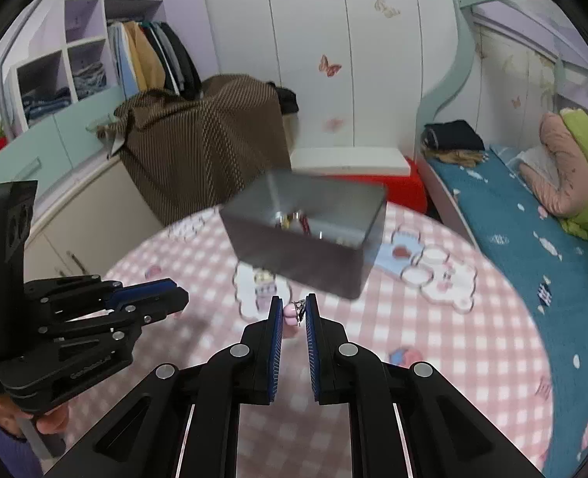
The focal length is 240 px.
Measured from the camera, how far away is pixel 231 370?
65 mm

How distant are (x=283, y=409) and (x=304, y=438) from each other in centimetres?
2.9

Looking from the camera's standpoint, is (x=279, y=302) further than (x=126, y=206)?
No

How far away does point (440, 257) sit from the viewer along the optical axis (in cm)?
23.0

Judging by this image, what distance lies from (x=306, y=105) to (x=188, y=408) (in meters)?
1.450

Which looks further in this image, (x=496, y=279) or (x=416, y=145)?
(x=416, y=145)

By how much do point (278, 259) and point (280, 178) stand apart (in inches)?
4.26

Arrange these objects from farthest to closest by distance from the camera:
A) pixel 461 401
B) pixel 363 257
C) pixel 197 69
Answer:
pixel 197 69, pixel 363 257, pixel 461 401

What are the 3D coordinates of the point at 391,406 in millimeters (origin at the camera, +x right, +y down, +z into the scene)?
(26, 44, 49)

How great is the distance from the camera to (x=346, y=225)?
279 millimetres

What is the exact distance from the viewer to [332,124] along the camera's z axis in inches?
51.07

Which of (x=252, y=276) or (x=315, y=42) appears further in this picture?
(x=315, y=42)

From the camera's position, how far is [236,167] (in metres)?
0.707

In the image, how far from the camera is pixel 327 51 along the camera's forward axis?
1005mm

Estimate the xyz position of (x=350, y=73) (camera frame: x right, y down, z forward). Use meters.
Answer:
(0.313, -0.913, 1.073)

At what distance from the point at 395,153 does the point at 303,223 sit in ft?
3.942

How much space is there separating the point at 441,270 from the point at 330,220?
14.3 centimetres

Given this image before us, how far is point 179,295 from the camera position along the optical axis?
15.5cm

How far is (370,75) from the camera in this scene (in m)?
1.057

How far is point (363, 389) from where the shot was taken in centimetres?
5.6

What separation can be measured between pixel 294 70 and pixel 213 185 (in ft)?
2.963

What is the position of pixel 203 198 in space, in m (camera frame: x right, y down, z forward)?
(-0.303, -0.139, 0.766)

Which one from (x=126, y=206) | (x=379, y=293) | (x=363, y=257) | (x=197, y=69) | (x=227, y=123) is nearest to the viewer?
(x=363, y=257)
